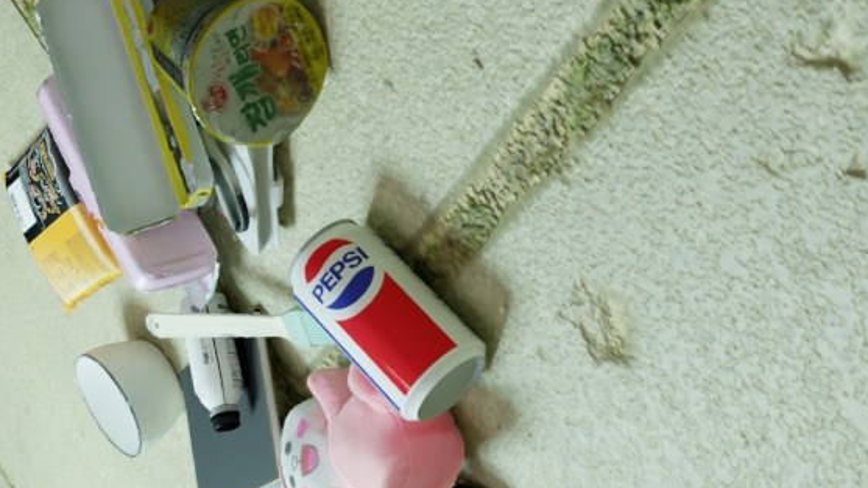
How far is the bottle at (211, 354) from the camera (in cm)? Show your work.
Edge pixels: (199, 287), (227, 432)
True size ≈ 12.3 cm
Size in pixels = √((227 - 199)² + (432 - 287)²) = 148 px
Focal length ≈ 1430 px
Depth = focal length · true size / size in pixels = 1430 · 12.3 / 148 = 118.8 cm
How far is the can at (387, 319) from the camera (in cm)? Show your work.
Edge pixels: (309, 239), (462, 398)
True size ≈ 14.5 cm
Size in pixels = √((462 - 309)² + (398 - 239)²) = 221 px
Depth = focal length · true size / size in pixels = 1430 · 14.5 / 221 = 93.8 cm
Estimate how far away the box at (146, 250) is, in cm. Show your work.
Edge pixels: (49, 76), (179, 287)
True size ≈ 20.1 cm
Size in pixels = √((179 - 49)² + (287 - 76)²) = 248 px
Depth = focal length · true size / size in pixels = 1430 · 20.1 / 248 = 115.9 cm
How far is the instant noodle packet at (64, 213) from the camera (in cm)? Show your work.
Edge pixels: (21, 154), (92, 292)
True size ≈ 15.3 cm
Size in pixels = √((92 - 21)² + (292 - 154)²) = 155 px
Depth = focal length · true size / size in pixels = 1430 · 15.3 / 155 = 141.2 cm
